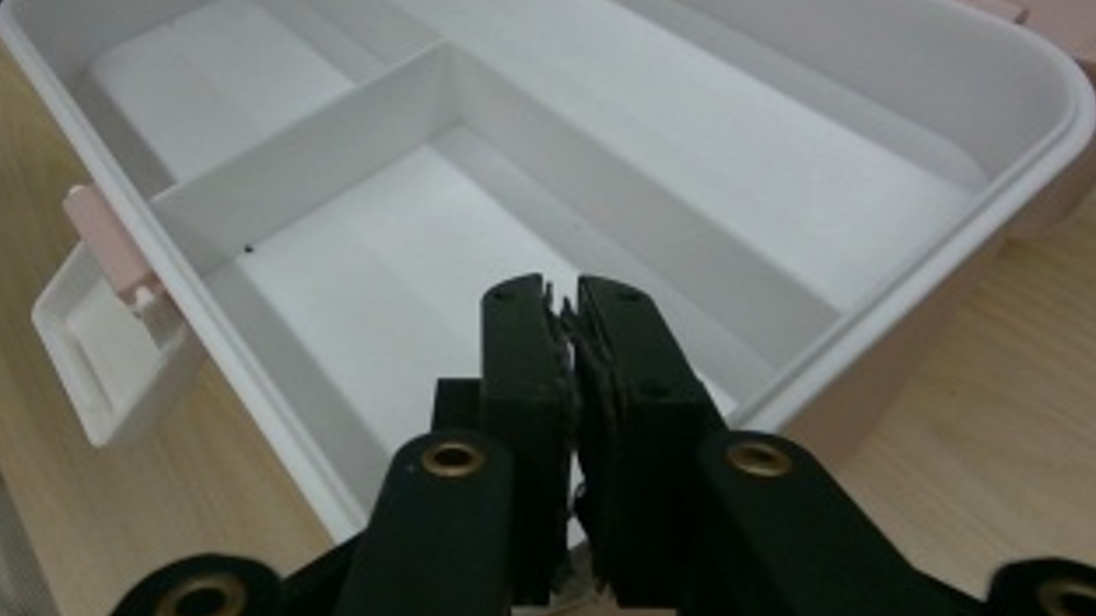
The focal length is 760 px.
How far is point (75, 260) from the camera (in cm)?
16.2
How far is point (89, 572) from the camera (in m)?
0.242
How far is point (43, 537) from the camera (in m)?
0.250
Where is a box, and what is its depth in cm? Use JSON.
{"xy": [414, 85], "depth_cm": 16.9}
